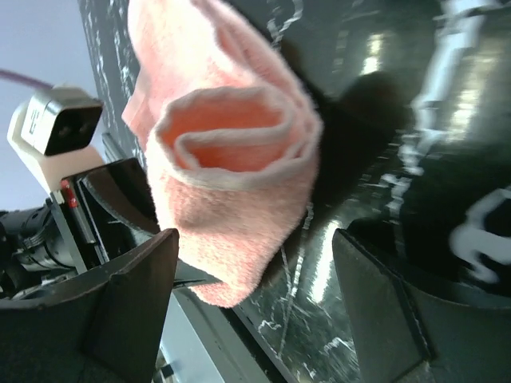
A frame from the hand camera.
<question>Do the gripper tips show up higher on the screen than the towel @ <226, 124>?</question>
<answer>no</answer>
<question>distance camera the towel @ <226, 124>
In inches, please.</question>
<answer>about 5.2 inches</answer>
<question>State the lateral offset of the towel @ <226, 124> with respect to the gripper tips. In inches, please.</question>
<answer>left: 0.5 inches</answer>
